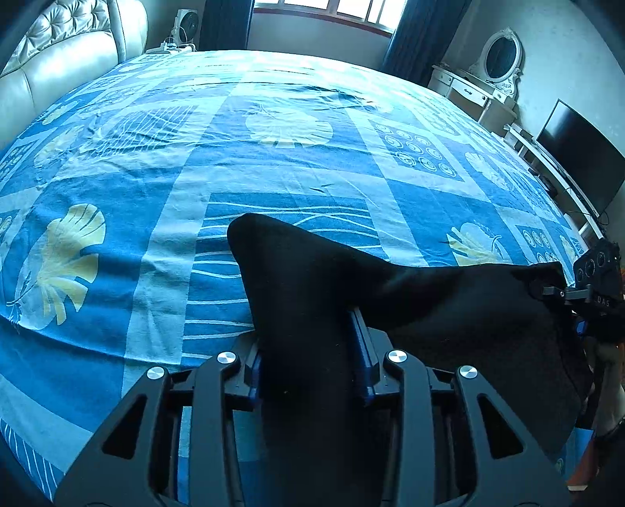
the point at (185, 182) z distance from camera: 0.198m
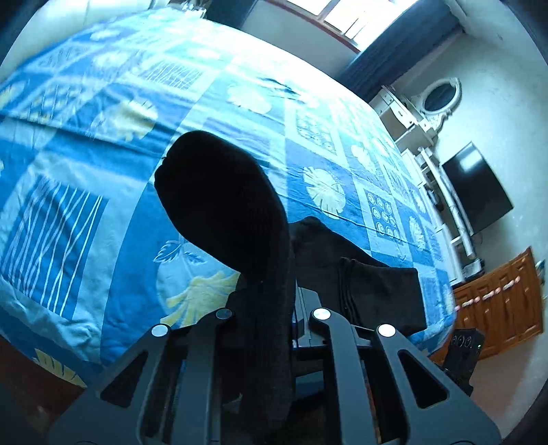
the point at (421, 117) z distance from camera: 1.981m
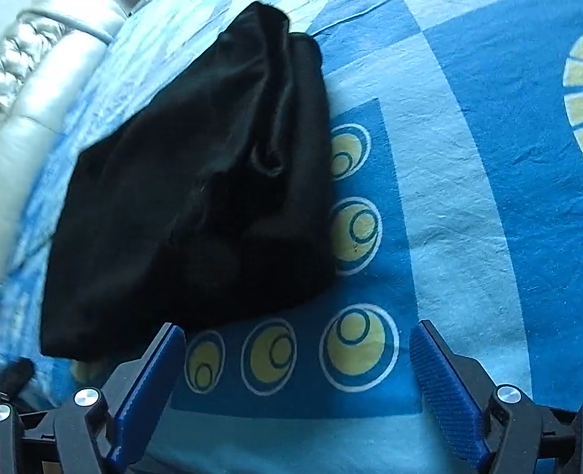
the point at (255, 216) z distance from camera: 0.137m
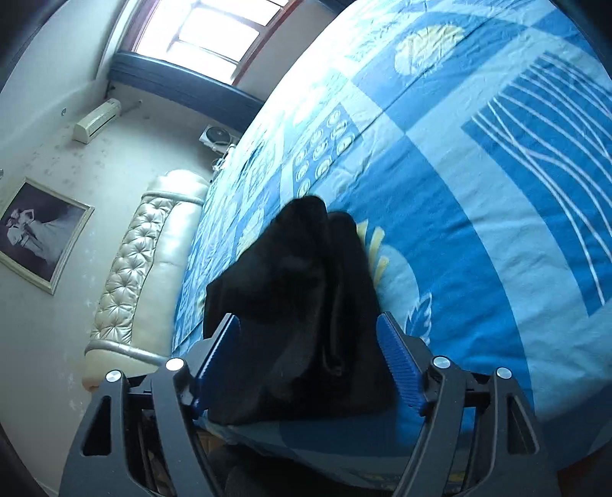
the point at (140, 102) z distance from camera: 2.042m
